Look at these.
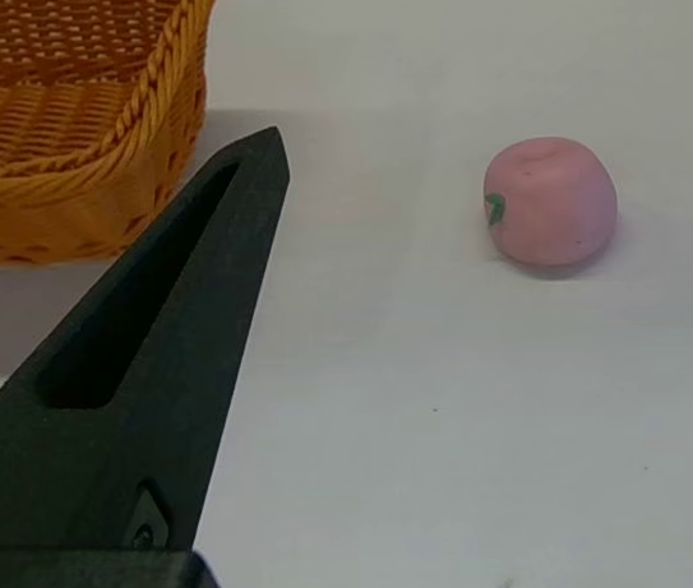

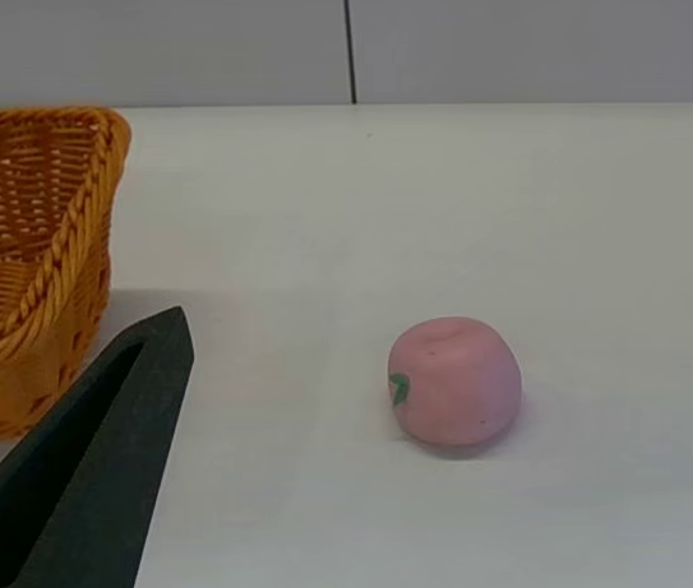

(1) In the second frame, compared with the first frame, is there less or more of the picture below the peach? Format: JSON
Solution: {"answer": "less"}
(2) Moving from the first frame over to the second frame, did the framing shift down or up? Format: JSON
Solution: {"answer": "up"}
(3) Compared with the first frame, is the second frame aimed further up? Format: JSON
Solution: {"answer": "yes"}
